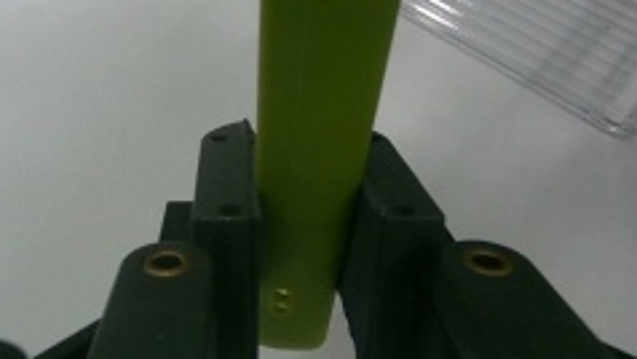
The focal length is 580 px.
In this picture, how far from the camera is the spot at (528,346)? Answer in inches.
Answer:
2.4 inches
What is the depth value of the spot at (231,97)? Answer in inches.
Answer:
8.9 inches
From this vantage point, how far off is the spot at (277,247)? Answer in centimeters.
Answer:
9.0 centimeters
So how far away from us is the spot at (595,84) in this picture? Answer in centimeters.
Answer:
26.0 centimeters
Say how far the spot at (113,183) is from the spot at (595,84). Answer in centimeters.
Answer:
20.3 centimeters
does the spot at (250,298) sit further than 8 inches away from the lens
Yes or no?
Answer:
No
